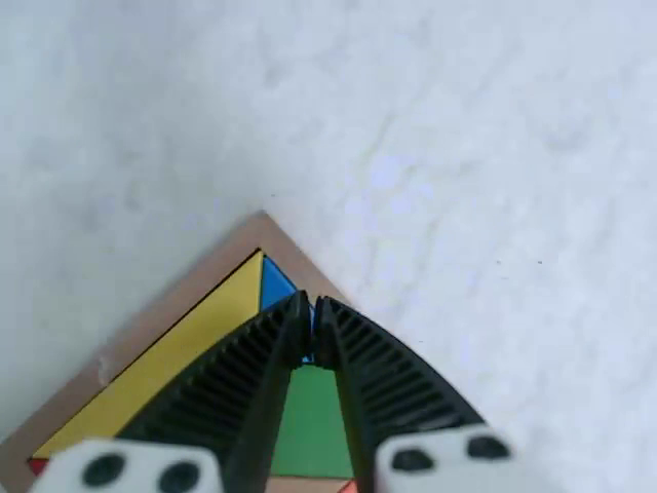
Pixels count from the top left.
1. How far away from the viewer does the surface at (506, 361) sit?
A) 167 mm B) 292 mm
A
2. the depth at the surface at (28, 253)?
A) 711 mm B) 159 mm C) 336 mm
B
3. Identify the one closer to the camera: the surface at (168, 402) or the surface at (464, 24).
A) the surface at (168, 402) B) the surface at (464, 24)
A
